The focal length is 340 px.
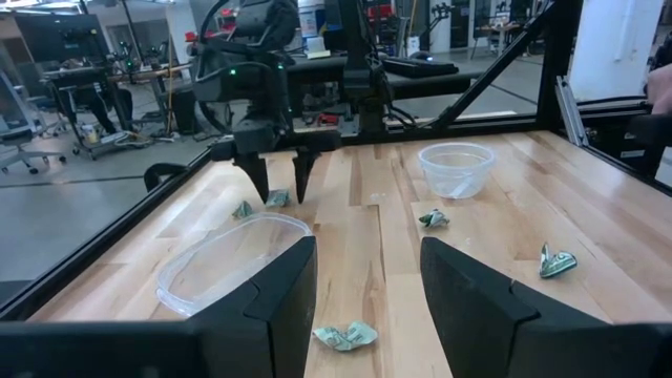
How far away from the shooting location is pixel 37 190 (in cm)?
250.8

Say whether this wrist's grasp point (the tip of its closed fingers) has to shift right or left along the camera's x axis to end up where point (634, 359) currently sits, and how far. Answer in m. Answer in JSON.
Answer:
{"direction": "right", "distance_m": 0.023}

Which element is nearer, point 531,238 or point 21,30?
point 531,238

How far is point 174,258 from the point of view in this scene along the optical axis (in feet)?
1.27

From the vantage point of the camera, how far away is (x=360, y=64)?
60.2 cm

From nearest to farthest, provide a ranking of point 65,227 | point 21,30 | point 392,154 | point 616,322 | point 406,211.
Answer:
point 616,322
point 406,211
point 392,154
point 65,227
point 21,30

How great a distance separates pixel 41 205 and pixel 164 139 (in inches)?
45.63

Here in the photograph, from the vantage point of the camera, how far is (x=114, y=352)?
35 millimetres

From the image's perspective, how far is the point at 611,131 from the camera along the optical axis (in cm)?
68.7

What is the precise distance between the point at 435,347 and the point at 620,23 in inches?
117.28

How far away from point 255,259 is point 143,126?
12.264ft

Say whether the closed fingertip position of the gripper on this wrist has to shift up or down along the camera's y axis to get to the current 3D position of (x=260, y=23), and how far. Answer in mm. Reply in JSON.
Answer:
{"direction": "up", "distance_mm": 220}

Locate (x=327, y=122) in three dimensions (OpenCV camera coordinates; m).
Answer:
(-0.026, -0.154, 0.744)

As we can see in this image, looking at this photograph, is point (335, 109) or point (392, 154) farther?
point (335, 109)

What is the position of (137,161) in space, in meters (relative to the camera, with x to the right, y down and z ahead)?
(-1.689, -0.265, 2.824)

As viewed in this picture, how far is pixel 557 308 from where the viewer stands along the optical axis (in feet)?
0.20

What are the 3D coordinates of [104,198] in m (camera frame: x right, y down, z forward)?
(-1.571, 0.041, 2.258)

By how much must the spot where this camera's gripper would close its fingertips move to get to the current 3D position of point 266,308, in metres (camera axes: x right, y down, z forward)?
(-0.024, 0.002, -0.047)

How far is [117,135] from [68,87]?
0.54 m

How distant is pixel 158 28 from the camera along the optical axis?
3.44 metres

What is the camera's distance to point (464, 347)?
0.253 ft

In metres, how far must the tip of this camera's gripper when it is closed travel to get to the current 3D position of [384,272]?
0.23

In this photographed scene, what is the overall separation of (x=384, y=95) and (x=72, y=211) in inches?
92.99

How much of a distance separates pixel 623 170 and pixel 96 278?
0.66 metres

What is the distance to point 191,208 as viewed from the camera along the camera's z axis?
0.48 meters

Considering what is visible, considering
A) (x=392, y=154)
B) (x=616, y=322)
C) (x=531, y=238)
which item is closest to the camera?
(x=616, y=322)

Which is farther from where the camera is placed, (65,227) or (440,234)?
(65,227)
